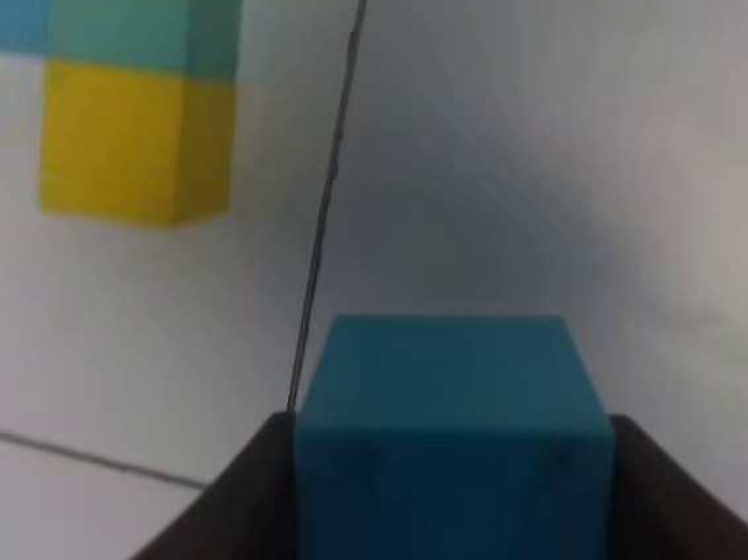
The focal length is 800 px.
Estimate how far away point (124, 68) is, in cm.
23.8
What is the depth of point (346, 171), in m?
0.271
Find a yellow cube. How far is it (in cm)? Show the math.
Position in the image: (136, 149)
Edges: (126, 220), (145, 73)
Size in pixels = √((145 − 126)² + (220 − 73)²) = 148 px
Physical size ≈ 4.4 cm
Distance from the camera = focal length × physical size ÷ size in pixels = 800 × 4.4 ÷ 148 = 23.8 cm
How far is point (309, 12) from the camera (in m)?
0.261
